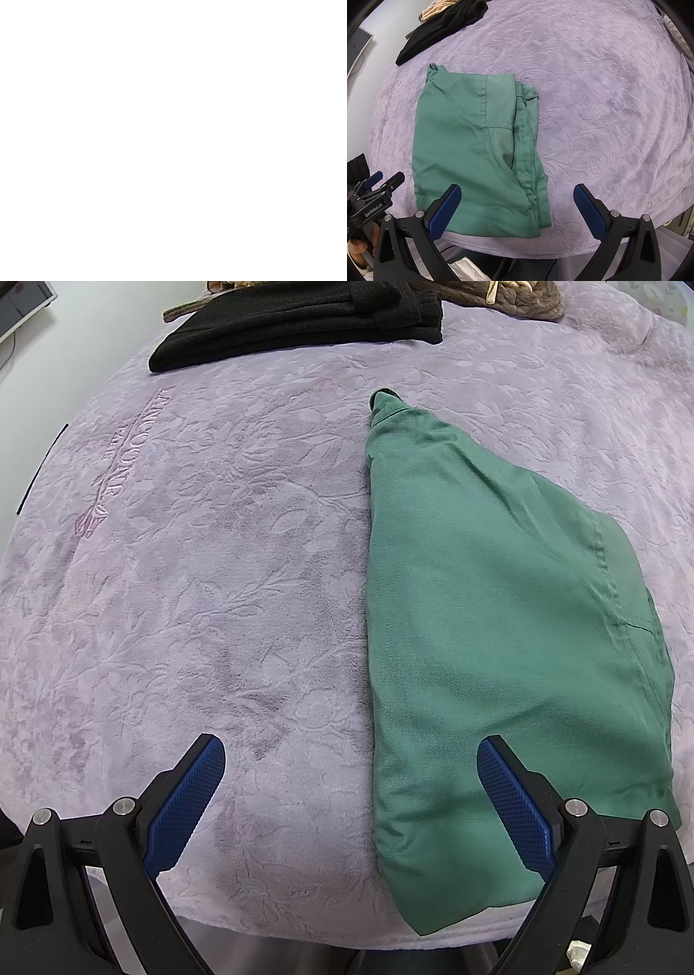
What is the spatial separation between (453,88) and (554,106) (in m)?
0.193

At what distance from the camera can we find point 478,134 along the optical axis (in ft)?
0.664

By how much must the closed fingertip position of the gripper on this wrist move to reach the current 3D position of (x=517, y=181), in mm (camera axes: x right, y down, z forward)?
(-1, 13, 61)

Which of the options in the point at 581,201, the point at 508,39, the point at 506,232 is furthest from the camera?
the point at 508,39

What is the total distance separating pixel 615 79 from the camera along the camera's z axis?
211 mm

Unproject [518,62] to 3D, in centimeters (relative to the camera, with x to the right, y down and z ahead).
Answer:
(0.1, -18.7, 25.3)

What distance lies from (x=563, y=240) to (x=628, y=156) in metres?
0.200

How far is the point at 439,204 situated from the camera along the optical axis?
74 millimetres

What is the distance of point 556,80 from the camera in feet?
0.774

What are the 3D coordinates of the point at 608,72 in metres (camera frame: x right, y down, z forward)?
(0.203, -0.171, 0.215)

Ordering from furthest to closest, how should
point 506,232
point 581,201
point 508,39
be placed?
point 508,39 > point 506,232 > point 581,201

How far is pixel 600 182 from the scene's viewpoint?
0.196 metres

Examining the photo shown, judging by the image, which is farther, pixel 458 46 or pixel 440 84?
pixel 458 46

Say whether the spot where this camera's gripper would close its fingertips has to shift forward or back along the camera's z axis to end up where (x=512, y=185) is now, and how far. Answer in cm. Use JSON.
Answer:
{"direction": "forward", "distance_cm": 5.9}

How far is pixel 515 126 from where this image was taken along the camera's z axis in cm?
21.0

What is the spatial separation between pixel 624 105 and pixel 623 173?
5.44 inches

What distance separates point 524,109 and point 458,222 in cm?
22.8

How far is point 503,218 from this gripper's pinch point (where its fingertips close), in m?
0.094

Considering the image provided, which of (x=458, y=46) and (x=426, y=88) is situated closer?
(x=426, y=88)

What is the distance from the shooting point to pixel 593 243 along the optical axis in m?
0.176

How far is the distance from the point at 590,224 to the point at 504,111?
0.187 metres

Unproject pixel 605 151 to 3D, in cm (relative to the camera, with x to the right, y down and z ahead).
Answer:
(15.7, 0.6, 20.3)

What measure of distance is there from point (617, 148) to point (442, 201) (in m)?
0.269

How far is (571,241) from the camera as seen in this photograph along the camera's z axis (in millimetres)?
187

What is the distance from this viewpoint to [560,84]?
9.19 inches

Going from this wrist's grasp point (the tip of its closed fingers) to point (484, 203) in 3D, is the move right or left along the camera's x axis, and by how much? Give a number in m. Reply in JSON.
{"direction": "left", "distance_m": 0.052}
